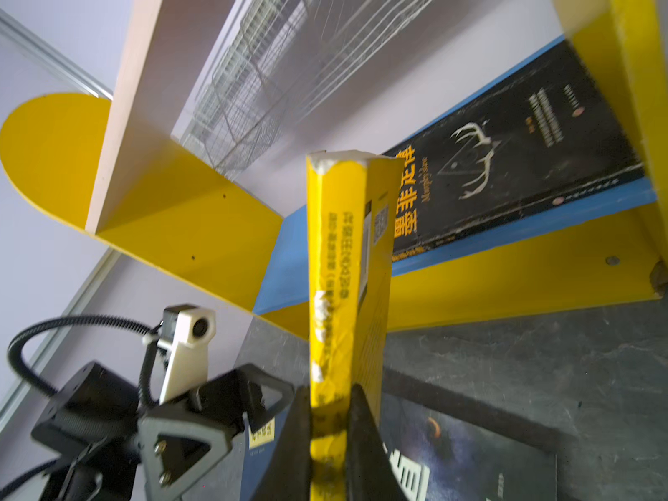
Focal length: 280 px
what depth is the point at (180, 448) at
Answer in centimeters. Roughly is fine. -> The point at (180, 448) sits about 23 centimeters away.
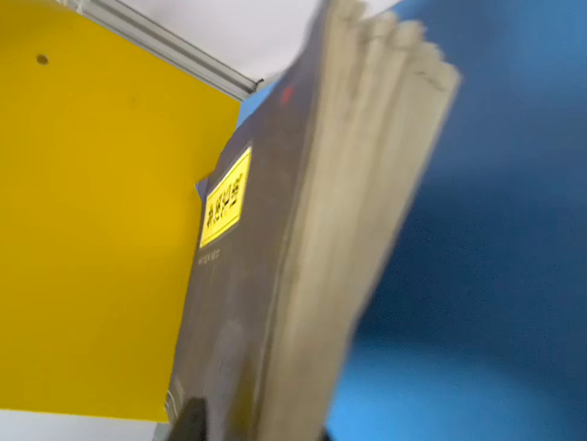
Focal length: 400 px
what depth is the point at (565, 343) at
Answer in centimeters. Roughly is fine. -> The point at (565, 343) sits about 11 centimeters away.
